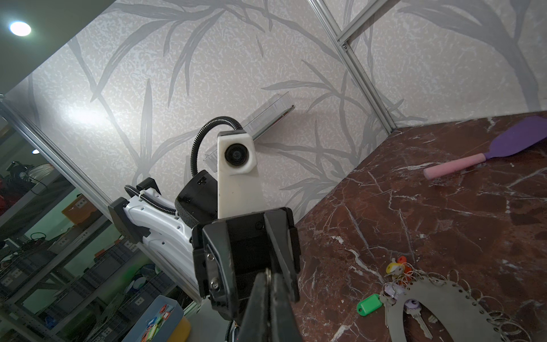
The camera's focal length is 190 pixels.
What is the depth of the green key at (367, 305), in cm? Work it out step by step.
Physical size ≈ 4.4 cm
Opposite edges: (357, 312), (378, 299)
Apparent size = sqrt((378 - 357)^2 + (312 - 299)^2) = 25 px
Distance from the camera = focal length * physical size / apparent size = 190 * 4.4 / 25 = 33.4 cm
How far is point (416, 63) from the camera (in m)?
0.580
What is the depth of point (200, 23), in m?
0.679
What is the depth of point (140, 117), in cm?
69.0
